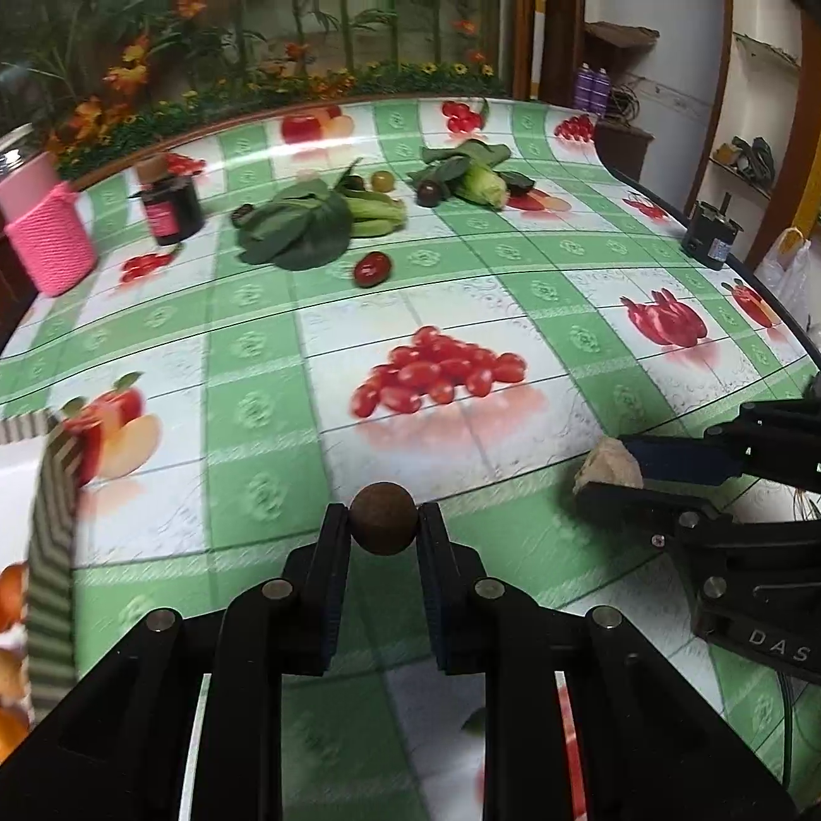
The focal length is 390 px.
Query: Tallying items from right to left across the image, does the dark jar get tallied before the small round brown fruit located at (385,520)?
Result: no
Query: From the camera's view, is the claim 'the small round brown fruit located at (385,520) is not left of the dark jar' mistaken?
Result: no
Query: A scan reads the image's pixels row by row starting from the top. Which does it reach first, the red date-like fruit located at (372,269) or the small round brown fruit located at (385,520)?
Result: the red date-like fruit
